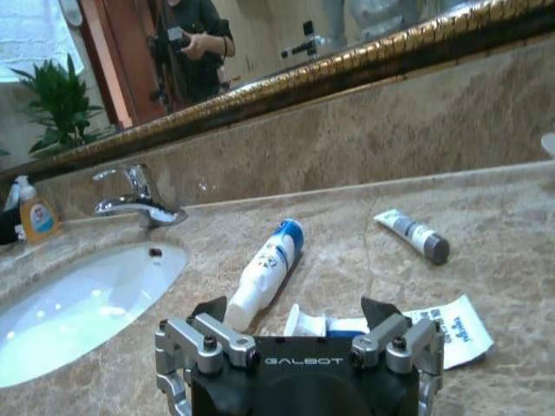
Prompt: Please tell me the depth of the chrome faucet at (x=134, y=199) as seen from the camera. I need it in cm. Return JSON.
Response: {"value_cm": 62.2}

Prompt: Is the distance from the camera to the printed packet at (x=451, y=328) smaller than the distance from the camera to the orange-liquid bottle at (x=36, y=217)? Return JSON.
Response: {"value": true}

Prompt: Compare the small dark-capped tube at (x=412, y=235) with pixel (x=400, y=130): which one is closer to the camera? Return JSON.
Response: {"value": "small dark-capped tube at (x=412, y=235)"}

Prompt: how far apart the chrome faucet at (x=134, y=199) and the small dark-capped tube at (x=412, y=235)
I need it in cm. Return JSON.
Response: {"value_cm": 56.2}

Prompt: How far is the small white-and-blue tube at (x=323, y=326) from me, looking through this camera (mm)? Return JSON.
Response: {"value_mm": 247}

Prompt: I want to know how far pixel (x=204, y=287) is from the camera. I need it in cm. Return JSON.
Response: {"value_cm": 38.6}

